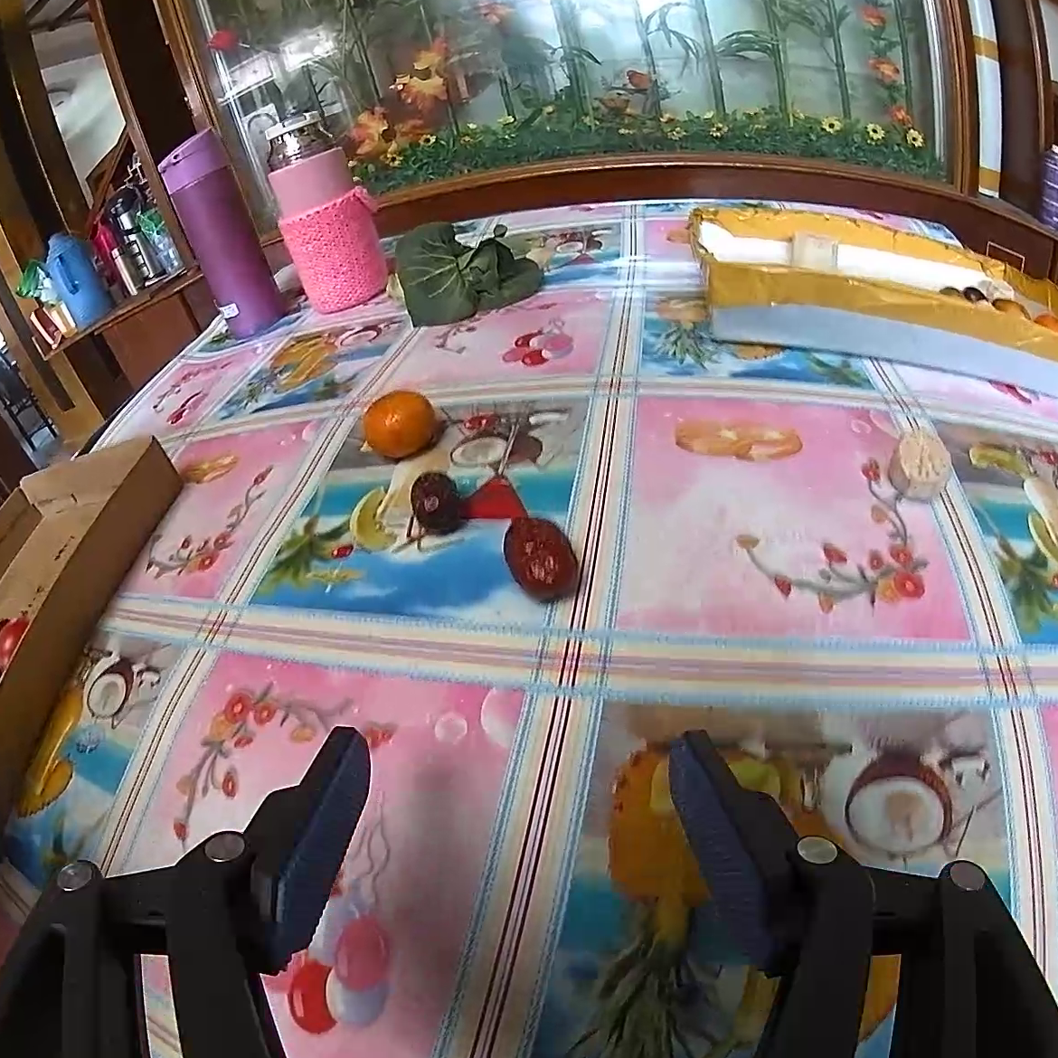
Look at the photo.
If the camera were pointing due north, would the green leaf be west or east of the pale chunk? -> west
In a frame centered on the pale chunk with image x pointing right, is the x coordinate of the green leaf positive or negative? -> negative
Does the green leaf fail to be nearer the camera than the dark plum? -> yes
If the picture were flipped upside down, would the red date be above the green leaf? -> yes
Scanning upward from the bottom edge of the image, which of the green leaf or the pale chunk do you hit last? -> the green leaf
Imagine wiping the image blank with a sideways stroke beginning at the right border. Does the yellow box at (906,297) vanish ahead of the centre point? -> yes
